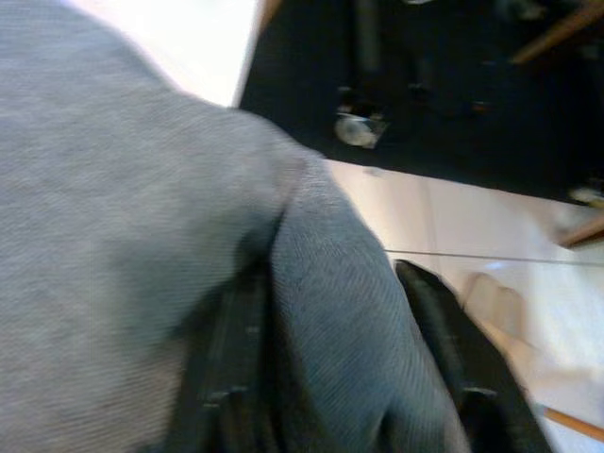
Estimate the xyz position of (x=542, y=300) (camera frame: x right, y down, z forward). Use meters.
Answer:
(0.603, 0.195, 0.961)

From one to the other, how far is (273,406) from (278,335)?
0.57 inches

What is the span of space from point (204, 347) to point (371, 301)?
34mm

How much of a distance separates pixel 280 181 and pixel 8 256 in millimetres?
62

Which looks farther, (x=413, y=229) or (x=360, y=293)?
(x=413, y=229)

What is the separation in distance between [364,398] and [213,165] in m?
0.06

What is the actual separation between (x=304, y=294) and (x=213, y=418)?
0.095ft

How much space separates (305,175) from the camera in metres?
0.10

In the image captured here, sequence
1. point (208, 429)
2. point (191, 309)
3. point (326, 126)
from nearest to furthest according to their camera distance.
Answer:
1. point (208, 429)
2. point (191, 309)
3. point (326, 126)

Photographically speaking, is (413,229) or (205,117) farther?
(413,229)

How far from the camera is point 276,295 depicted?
0.278 feet

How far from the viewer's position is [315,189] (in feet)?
0.32

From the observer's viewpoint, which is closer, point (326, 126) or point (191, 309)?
point (191, 309)

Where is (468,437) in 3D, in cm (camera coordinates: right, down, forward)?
(2.8, 3.6, 6.5)

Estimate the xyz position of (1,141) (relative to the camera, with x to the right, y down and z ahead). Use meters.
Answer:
(-0.073, -0.020, 0.092)

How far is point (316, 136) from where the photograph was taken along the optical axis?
32.18 inches

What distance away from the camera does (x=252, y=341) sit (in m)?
0.07

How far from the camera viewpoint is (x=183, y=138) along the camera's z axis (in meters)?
0.10

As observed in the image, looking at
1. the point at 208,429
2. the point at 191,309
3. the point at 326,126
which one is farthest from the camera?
the point at 326,126

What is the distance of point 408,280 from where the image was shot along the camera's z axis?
3.44 inches

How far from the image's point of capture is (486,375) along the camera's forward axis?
0.07 m

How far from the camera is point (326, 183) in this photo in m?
0.10

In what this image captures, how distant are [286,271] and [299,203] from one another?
0.059 feet
